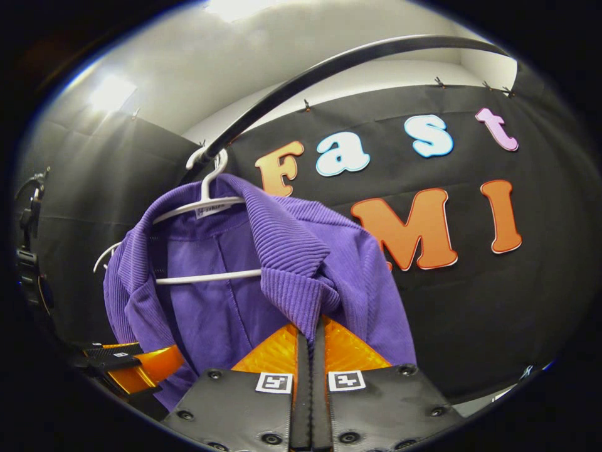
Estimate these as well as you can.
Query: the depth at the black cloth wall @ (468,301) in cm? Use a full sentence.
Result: The camera's distance to the black cloth wall @ (468,301) comes out to 49.9 centimeters.
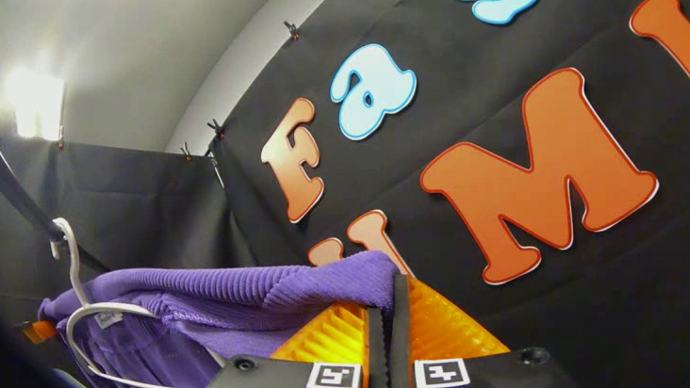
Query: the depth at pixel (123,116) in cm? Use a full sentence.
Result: The camera's distance to pixel (123,116) comes out to 201.0 centimeters.
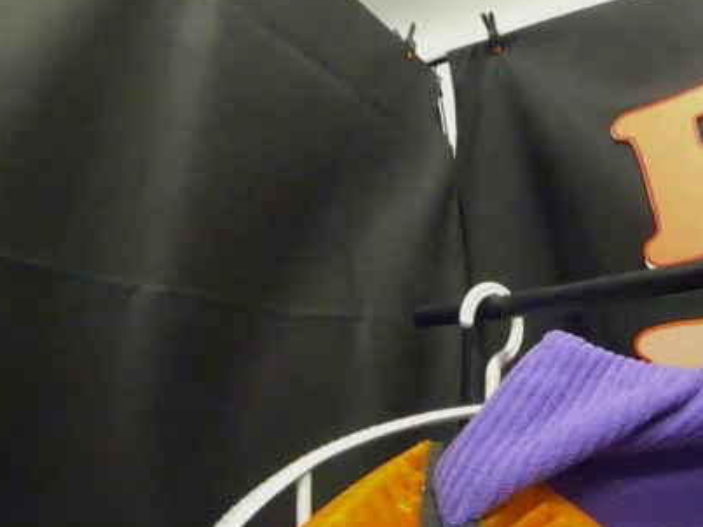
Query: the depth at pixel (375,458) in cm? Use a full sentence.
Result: The camera's distance to pixel (375,458) comes out to 62.8 centimeters.
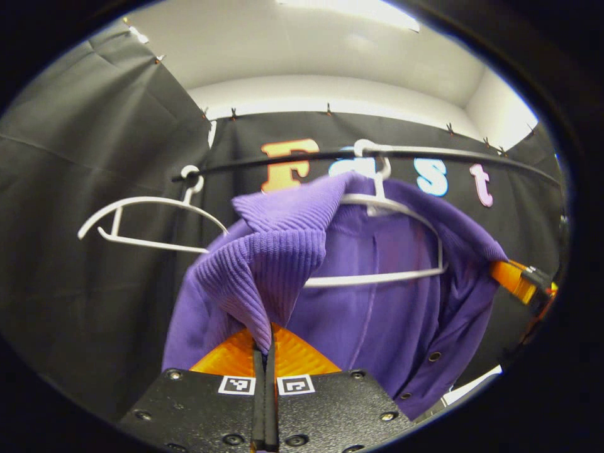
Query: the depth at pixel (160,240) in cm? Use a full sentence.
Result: The camera's distance to pixel (160,240) comes out to 58.9 centimeters.
